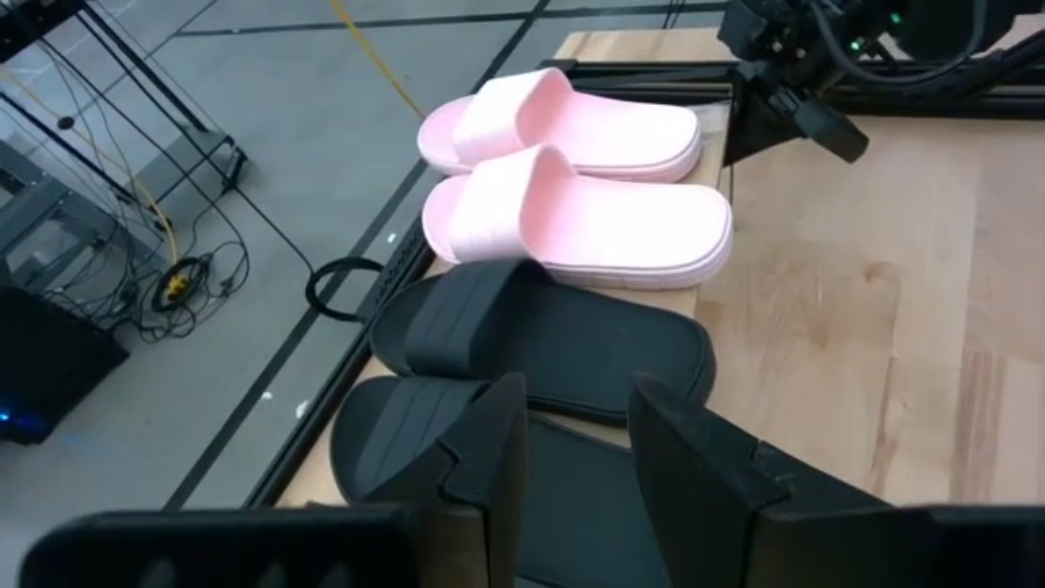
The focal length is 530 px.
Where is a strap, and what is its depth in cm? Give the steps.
Location: (451, 334)
Opposite edges: (441, 374), (504, 259)
Apparent span = √((504 − 441)² + (374 − 259)²) = 131 px
Actual span ≈ 8.6 cm
Depth = focal length × actual span ÷ apparent span = 530 × 8.6 ÷ 131 = 34.8 cm
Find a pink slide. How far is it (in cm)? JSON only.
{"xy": [618, 234], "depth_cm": 37.7}
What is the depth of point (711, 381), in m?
0.31
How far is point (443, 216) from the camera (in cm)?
44.8
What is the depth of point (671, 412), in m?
0.08
